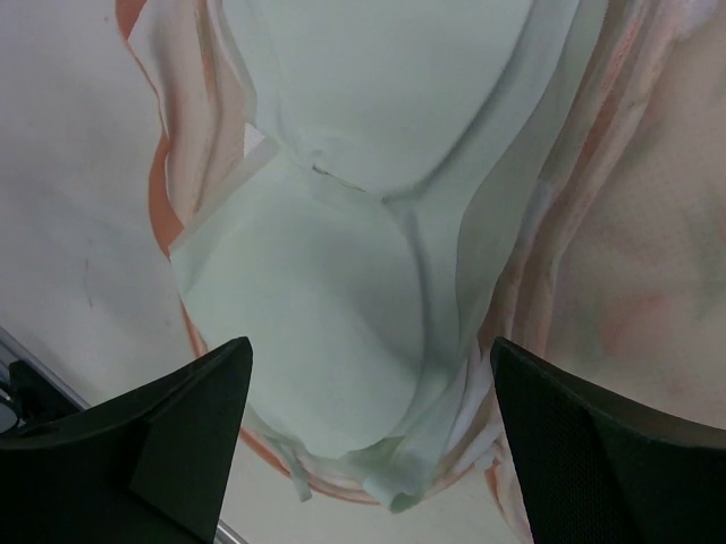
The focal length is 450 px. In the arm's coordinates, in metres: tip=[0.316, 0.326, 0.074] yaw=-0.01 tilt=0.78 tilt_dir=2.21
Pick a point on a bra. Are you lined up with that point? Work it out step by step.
Bra: at (340, 261)
Spot straight below the gripper: (394, 315)
Offset right in the image ≈ -0.023 m
Offset up in the image ≈ 0.018 m
Image right, in the arm's axes = (cos(yaw), sin(yaw)) = (cos(-0.01), sin(-0.01)) = (1.000, -0.010)
Image up, in the arm's axes = (-sin(yaw), cos(yaw)) = (0.010, 1.000)
Move = offset right × image right + offset up × image up = -0.023 × (1.000, -0.010) + 0.018 × (0.010, 1.000) = (-0.023, 0.018) m
Goal = tip + move = (0.316, 0.326) + (-0.023, 0.018) = (0.293, 0.344) m
Length of the move = √((-0.023)² + 0.018²) = 0.029 m
Lined up (within 0.02 m)? 0.029 ≥ 0.02, so no
